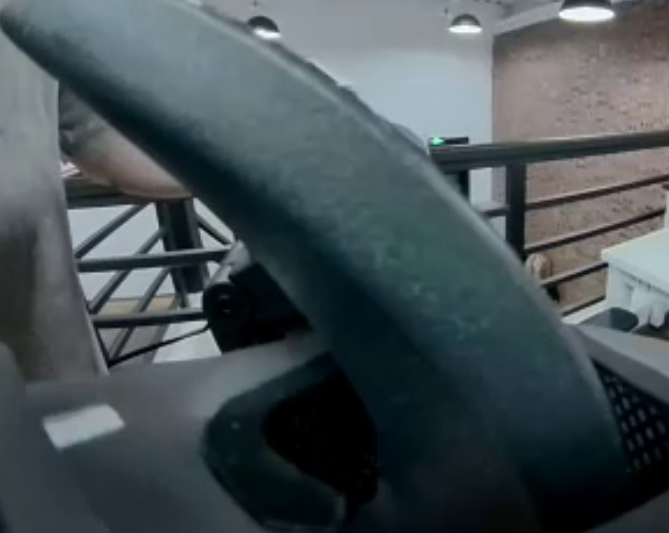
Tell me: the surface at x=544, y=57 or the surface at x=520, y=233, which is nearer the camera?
The surface at x=520, y=233
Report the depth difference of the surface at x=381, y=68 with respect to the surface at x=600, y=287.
About 1.34 m
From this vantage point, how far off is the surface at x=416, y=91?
About 5.56 m
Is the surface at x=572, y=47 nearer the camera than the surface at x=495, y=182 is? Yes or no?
Yes
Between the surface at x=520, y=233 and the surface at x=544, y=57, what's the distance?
About 4.83 m
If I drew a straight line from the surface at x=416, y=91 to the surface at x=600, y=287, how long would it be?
About 4.46 m
